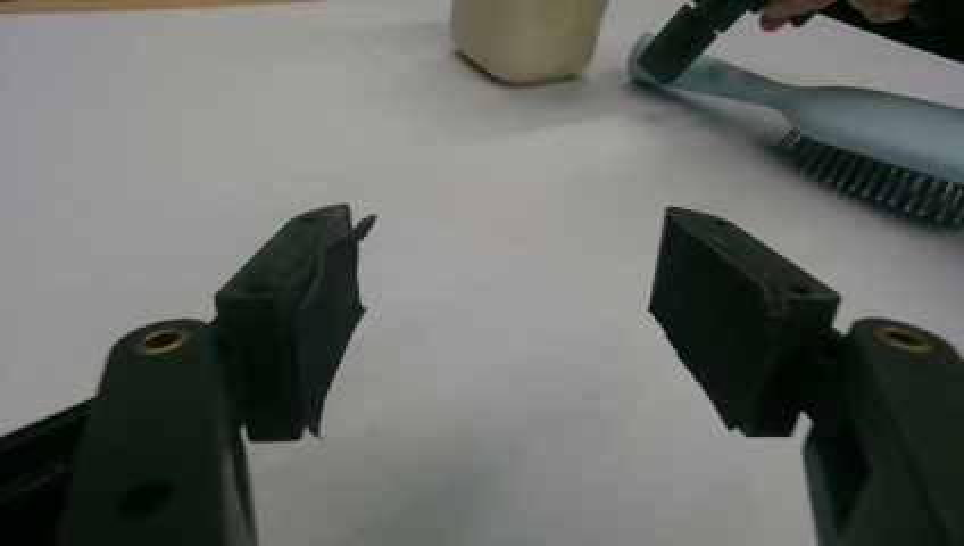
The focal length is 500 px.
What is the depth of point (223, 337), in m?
0.075
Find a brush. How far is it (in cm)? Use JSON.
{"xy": [871, 142], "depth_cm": 25.2}
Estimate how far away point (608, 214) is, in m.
0.228
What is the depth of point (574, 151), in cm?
26.8
